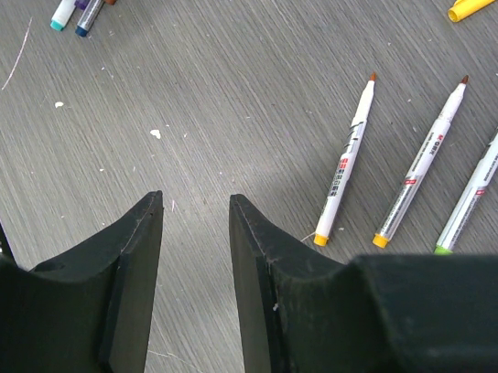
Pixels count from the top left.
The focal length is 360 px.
[request] How deep is the yellow cap near (379, 240) relative to the fingertips, in the gripper's pointing direction?
[reply] 3.7 centimeters.
[request] How deep is the pen near (441, 125) relative to the fingertips, in the gripper's pointing direction?
[reply] 9.5 centimeters.
[request] Check whether the yellow cap near (379, 240) lies right of the TCP. Write 1 for yes and 0 for no.
[reply] 1
[request] Test item: indicate whether the pen near (441, 125) is located left or right of the gripper.
[reply] Right.
